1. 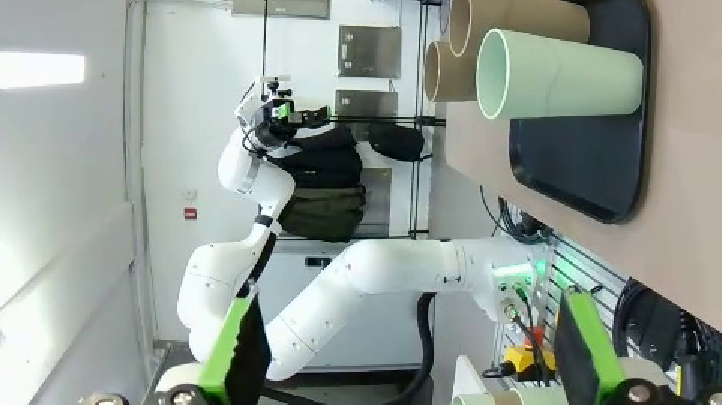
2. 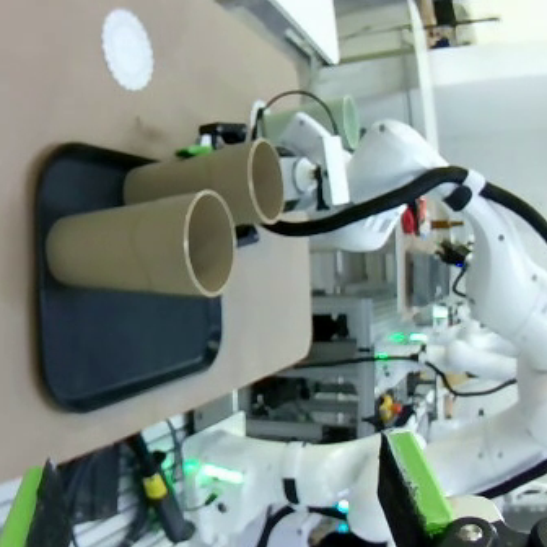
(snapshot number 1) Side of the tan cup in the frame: right.
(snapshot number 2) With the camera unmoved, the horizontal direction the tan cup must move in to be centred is right.
